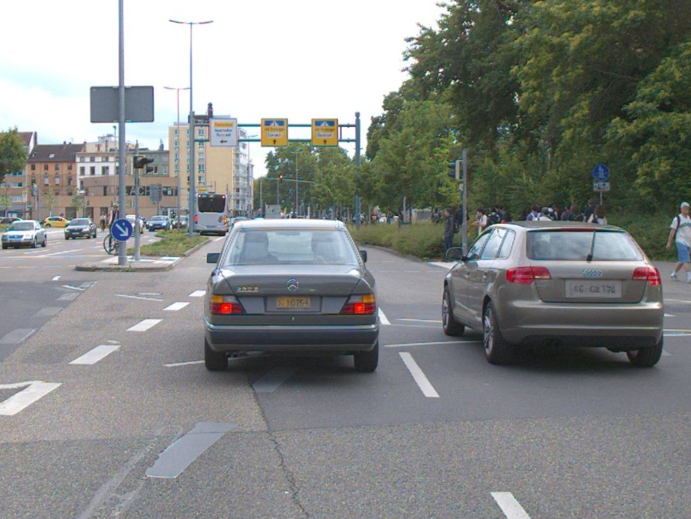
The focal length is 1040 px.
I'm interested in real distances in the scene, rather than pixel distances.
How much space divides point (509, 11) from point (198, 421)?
49.8 m

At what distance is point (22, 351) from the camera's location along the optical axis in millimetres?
11125

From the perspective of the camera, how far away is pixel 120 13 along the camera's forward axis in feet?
90.8

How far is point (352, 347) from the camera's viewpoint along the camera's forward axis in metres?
8.95

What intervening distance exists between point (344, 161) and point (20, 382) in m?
65.4

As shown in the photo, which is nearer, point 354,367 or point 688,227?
point 354,367

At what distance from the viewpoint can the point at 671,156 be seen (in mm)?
34520

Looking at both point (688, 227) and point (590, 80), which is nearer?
point (688, 227)

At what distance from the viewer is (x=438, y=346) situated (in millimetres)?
12312

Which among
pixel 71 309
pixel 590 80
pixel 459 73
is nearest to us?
pixel 71 309

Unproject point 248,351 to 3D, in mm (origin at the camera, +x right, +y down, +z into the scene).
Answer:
(-836, 745, 8921)

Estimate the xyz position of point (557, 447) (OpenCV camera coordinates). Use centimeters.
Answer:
(140, 118, 712)

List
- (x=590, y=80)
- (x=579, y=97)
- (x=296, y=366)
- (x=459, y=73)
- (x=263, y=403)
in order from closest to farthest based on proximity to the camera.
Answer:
1. (x=263, y=403)
2. (x=296, y=366)
3. (x=579, y=97)
4. (x=590, y=80)
5. (x=459, y=73)

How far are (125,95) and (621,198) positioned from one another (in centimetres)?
2000

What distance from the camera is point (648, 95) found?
3499 cm

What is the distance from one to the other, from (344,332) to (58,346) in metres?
4.15

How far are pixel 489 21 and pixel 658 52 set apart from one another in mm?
14523

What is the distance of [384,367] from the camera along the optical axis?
10.0 m

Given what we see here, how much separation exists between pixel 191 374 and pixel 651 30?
33867 mm

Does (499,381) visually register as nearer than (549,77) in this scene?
Yes

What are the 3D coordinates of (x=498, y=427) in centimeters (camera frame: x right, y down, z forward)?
(109, 114, 765)

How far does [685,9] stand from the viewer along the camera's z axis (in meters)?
36.2

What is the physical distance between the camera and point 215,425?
751 centimetres
